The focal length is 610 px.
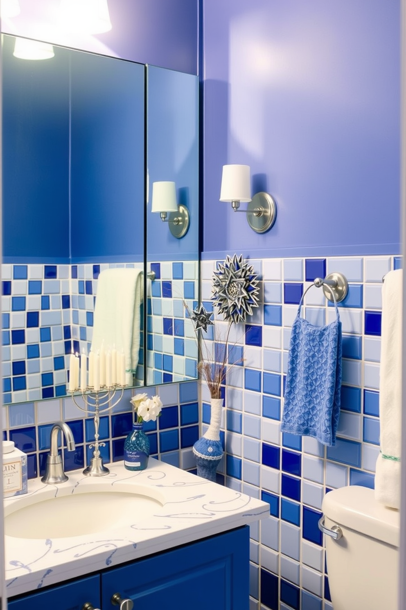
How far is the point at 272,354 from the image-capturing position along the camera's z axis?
1849 millimetres

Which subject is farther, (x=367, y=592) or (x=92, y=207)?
(x=92, y=207)

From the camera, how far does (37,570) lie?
121cm

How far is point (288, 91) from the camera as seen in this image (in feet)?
5.81

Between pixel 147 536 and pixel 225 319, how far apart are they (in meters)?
0.81

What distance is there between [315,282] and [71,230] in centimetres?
73

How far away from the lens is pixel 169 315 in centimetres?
204

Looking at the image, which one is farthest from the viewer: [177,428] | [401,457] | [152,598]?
[177,428]

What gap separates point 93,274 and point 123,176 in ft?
1.10

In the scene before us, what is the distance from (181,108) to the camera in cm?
204

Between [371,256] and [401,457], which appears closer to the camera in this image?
[401,457]

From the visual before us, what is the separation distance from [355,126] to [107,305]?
890 mm

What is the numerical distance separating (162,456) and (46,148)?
1.04 metres

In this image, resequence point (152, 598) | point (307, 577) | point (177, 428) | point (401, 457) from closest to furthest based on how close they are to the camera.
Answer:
point (401, 457) → point (152, 598) → point (307, 577) → point (177, 428)

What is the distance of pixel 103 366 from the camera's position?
184 cm

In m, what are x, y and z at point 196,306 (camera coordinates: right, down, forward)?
(-0.02, 0.01, 2.11)

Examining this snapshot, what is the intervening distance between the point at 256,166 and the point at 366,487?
3.22 feet

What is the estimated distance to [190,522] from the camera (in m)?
1.44

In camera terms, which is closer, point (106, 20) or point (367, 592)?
point (367, 592)

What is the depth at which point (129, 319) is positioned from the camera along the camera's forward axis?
1953 millimetres

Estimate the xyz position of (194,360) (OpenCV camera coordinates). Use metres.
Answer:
(-0.03, 0.19, 2.10)

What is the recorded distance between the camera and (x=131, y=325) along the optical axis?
1.96m

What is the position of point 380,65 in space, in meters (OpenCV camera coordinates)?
(0.44, -0.59, 1.51)
